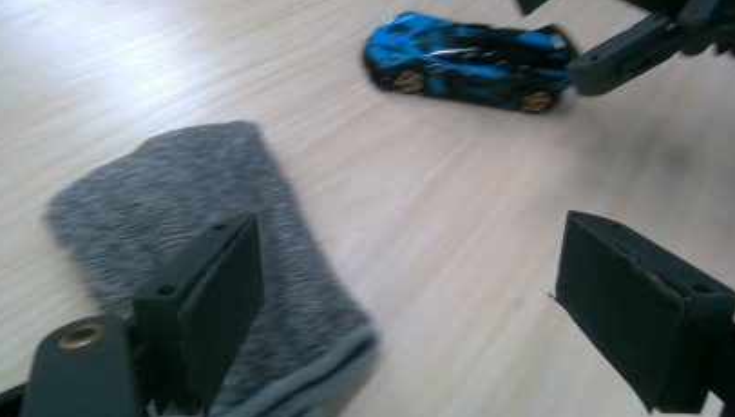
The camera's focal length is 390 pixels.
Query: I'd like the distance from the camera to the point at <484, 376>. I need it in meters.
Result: approx. 0.169 m
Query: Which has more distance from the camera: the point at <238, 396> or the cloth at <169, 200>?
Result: the cloth at <169, 200>
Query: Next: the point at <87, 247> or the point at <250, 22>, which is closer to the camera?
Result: the point at <87, 247>
